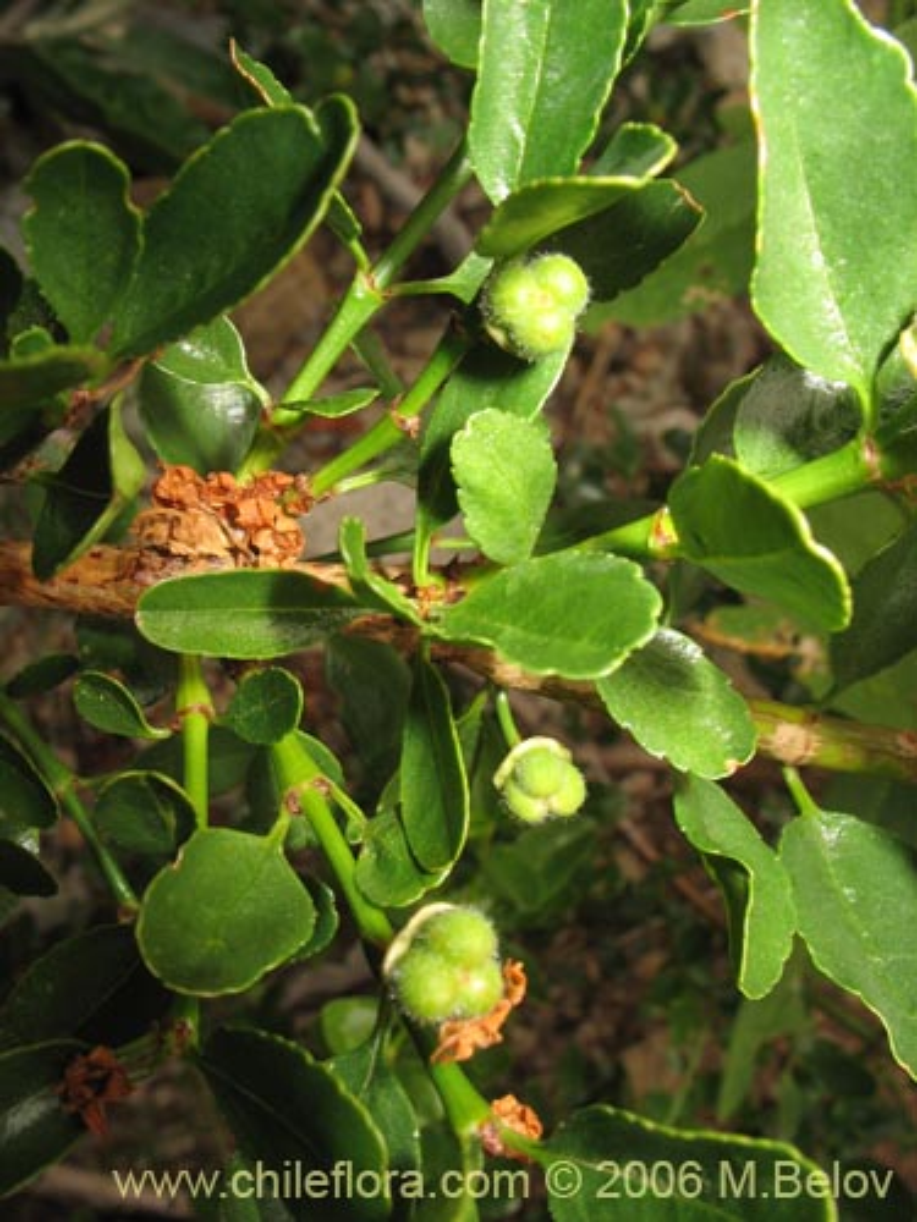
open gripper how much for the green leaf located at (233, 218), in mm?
8 millimetres
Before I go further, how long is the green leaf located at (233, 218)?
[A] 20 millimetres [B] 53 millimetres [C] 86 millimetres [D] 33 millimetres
A
